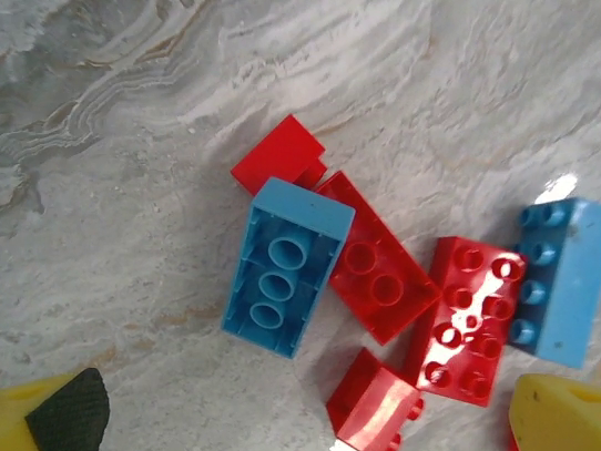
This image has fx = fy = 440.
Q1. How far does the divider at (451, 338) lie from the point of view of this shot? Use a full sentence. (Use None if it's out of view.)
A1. None

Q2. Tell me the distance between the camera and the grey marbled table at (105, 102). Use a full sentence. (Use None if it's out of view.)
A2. The grey marbled table at (105, 102) is at a depth of 0.190 meters.

